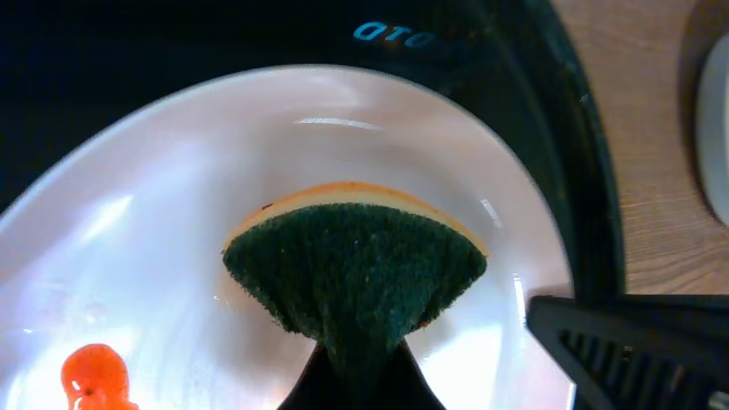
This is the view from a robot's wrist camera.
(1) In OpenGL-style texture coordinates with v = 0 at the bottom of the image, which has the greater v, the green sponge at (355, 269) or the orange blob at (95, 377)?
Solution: The green sponge
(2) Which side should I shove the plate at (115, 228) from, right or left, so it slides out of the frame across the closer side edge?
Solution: Right
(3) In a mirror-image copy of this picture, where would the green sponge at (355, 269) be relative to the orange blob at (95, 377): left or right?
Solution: Left
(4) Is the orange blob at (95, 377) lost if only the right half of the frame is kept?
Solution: Yes
